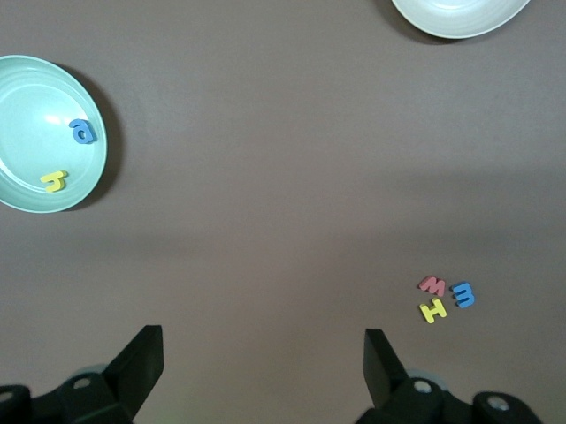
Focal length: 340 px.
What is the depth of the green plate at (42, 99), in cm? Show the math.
True size ≈ 19.0 cm
Edge pixels: (53, 64), (53, 211)
Size in the image = 211 - 64 = 147 px
Depth = focal length * true size / size in the image = 340 * 19.0 / 147 = 43.9 cm
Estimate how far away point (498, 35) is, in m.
0.43
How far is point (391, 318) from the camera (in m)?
0.52
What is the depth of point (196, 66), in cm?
44.3
